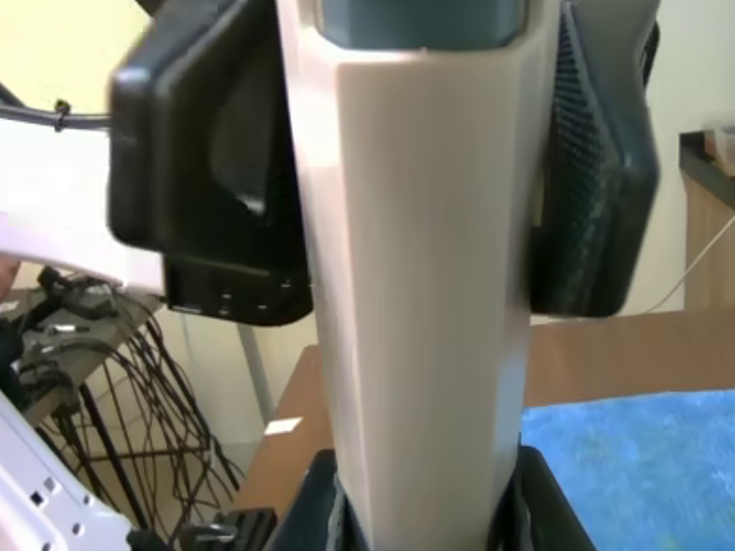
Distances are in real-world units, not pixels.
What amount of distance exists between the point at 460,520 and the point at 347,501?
0.048ft

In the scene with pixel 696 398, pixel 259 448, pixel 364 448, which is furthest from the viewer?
pixel 259 448

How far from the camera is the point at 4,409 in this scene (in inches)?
14.28

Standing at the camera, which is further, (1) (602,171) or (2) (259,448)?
(2) (259,448)

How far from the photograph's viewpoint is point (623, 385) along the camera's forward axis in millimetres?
717

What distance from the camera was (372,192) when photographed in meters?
0.059

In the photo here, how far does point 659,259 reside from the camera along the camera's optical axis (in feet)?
5.555

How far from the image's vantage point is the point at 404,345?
6.6cm

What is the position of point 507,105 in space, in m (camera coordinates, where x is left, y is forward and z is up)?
(-0.013, 0.054, 0.015)

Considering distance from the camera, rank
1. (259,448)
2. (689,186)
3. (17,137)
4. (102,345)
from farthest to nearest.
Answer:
(689,186) → (102,345) → (259,448) → (17,137)

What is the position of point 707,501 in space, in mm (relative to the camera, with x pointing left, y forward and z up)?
(-312, 535, -207)

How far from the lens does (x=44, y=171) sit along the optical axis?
10.71 inches

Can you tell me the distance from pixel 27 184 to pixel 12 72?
1707 millimetres

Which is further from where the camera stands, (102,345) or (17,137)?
(102,345)

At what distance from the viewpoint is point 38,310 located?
1451 mm

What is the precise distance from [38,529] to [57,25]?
1615 millimetres

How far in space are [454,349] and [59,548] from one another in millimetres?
375

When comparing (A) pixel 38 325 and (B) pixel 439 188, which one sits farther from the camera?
(A) pixel 38 325

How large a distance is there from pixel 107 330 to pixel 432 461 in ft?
4.649

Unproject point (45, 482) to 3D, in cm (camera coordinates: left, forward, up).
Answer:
(18.0, 36.6, -11.7)

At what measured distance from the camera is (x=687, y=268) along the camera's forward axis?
1.647 meters

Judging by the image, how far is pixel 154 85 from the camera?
0.222 feet

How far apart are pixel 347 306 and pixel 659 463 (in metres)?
0.627
